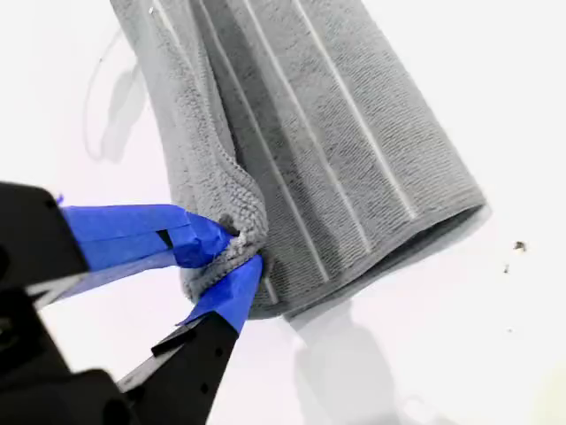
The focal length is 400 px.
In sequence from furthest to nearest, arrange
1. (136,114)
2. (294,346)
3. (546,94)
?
(136,114) > (294,346) > (546,94)

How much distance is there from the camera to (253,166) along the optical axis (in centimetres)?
18.6

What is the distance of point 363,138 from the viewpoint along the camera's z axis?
144 mm

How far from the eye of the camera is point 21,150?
15.30 inches

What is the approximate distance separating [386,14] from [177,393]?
0.528 feet

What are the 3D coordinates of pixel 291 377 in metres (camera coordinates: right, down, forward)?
(0.003, 0.082, 0.198)

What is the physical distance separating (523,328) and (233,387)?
5.77 inches

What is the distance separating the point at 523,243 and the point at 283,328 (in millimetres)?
113

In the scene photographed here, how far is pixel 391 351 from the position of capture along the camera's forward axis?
170 mm

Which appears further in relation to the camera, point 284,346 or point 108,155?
point 108,155

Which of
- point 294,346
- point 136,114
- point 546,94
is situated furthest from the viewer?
point 136,114

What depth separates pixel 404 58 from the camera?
167 millimetres

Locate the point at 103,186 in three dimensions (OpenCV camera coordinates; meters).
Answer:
(-0.141, -0.020, 0.310)

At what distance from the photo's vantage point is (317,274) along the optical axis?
0.158m

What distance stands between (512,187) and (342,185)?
60mm

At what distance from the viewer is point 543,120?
139mm

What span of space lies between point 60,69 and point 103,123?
3.55 inches

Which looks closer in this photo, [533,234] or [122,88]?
[533,234]

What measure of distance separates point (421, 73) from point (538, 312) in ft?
0.326

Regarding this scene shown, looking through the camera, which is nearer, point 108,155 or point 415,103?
point 415,103

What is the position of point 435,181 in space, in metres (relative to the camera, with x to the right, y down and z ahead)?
(0.053, -0.011, 0.143)

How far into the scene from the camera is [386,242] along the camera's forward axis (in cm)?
14.5

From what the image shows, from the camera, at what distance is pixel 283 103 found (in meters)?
0.174
